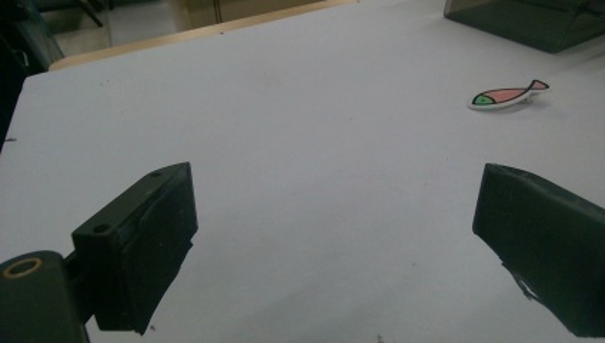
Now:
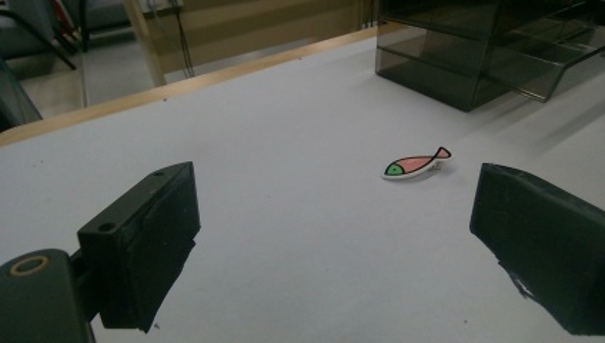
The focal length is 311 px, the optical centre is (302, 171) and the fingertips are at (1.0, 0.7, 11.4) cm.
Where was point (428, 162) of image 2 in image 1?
[521, 94]
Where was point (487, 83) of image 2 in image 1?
[585, 20]
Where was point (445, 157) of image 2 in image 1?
[542, 89]
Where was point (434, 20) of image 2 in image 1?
out of view
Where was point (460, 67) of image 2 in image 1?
[555, 2]
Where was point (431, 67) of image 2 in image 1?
[517, 5]
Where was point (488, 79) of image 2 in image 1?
[590, 12]
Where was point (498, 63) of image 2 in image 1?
out of view
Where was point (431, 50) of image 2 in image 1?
out of view
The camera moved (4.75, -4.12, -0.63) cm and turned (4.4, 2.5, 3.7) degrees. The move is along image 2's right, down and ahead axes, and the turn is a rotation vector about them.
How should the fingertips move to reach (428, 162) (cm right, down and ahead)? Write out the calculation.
Match in image 1: (521, 94)
Lens distortion: small
Without the rotation = (521, 94) rotated by (-4.4, -2.5, -3.7) degrees = (493, 108)
Parallax in x = 493 - 428 = 65 px
Pixels from centre = 493 - 302 = 191 px
Depth = (focal length × move right - pixels from centre × move ahead) / parallax = (311 × 4.75 - 191 × (-0.63)) / 65 = (1477.25 - (-120.33)) / 65 = 1597.58 / 65 = 24.6 cm
Right of the camera = (x - centre x) × depth / focal length = (428 - 302) × 24.6 / 311 = 10.0 cm
Down from the camera = (y - centre y) × depth / focal length = (162 - 171) × 24.6 / 311 = -0.7 cm
From the fingertips = (right, down, depth) - fingertips = (10.0, -0.7, 24.6) - (1.0, 0.7, 11.4) = (9.0, -1.4, 13.2) cm
Between the fingers? no
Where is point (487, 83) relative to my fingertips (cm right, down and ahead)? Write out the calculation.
Match in image 1: (585, 20)
Lens distortion: small
Without the rotation = (585, 20) rotated by (-4.4, -2.5, -3.7) degrees = (543, 37)
Parallax in x = 543 - 487 = 56 px
Pixels from centre = 543 - 302 = 241 px
Depth = (focal length × move right - pixels from centre × move ahead) / parallax = (311 × 4.75 - 241 × (-0.63)) / 56 = (1477.25 - (-151.83)) / 56 = 1629.08 / 56 = 29.1 cm
Right of the camera ≈ 17.5 cm
Down from the camera ≈ -8.3 cm
From the fingertips = (right, down, depth) - fingertips = (17.5, -8.3, 29.1) - (1.0, 0.7, 11.4) = (16.5, -9.0, 17.7) cm
Between the fingers? no
